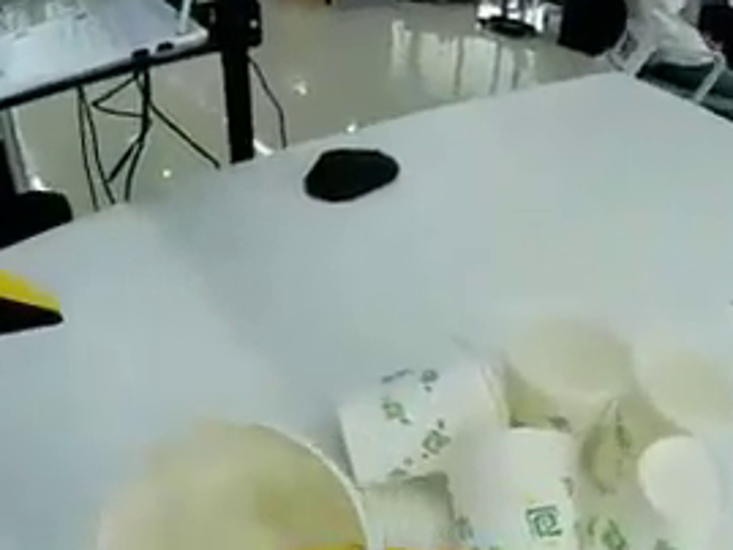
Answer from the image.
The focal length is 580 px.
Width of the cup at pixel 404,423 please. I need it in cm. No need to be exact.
6 cm
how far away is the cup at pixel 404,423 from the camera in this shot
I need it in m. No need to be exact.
0.29 m
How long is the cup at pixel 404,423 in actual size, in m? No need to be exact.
0.08 m
